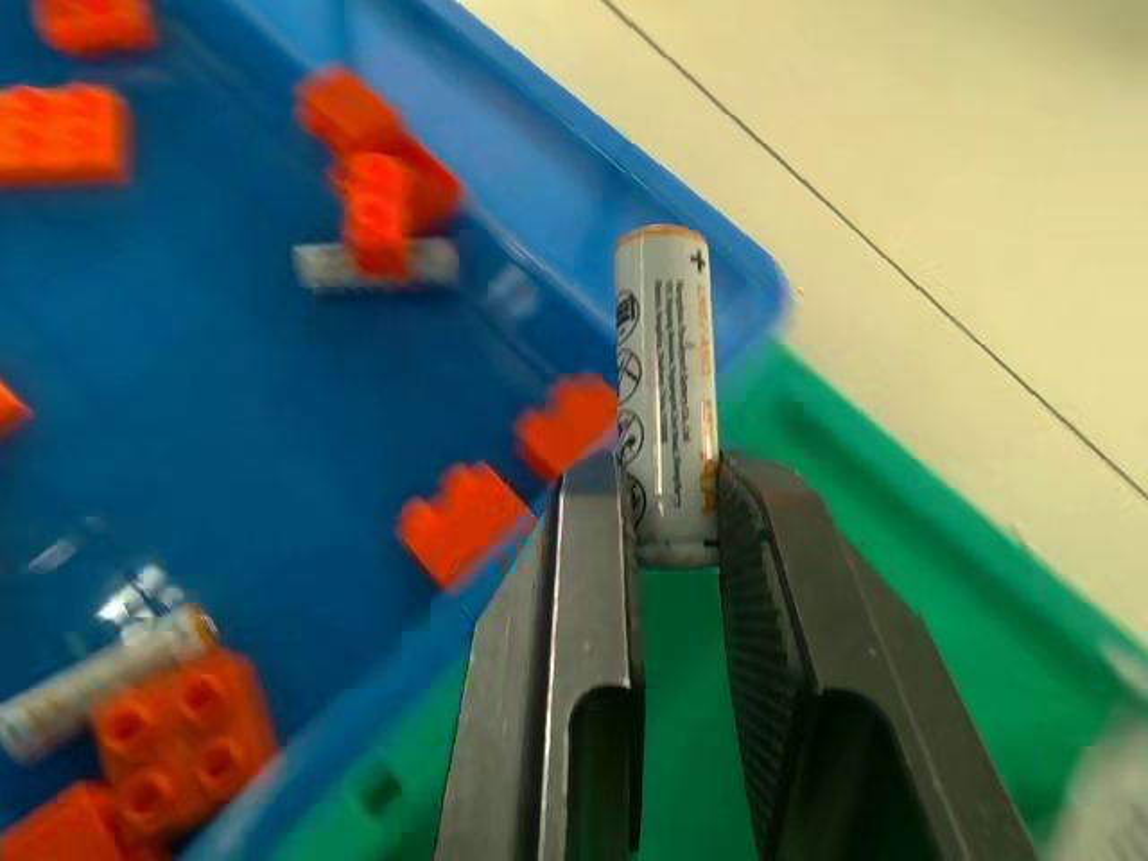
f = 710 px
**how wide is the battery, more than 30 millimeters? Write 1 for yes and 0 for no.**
0

